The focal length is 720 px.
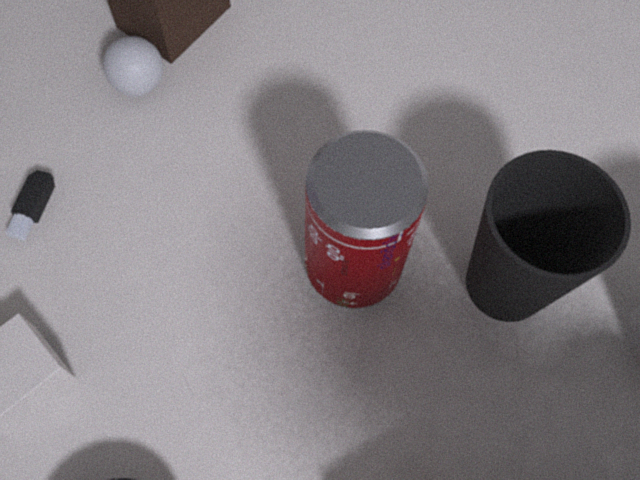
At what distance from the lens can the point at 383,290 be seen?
459mm

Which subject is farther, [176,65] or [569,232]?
[176,65]

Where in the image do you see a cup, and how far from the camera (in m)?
(546, 232), 0.466 m

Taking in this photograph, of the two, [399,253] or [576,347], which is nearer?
[399,253]

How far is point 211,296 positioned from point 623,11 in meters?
0.404

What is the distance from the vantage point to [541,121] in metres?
0.545

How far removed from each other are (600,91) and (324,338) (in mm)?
290

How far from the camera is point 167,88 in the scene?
0.550 meters

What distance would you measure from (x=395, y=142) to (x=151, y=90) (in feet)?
0.739

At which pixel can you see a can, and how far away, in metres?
[361, 216], 0.375 metres

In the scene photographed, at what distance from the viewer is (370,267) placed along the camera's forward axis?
411 mm

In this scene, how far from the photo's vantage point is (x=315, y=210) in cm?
38.0

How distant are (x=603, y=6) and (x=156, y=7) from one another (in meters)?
0.357

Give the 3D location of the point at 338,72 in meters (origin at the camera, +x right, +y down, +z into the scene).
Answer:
(0.014, -0.129, 0.559)

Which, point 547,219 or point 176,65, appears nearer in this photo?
point 547,219

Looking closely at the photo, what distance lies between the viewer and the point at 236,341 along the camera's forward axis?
0.472m

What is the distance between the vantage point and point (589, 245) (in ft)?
1.403

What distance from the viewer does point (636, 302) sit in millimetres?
487

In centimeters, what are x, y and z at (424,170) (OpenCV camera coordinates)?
(5.6, -3.7, 39.0)
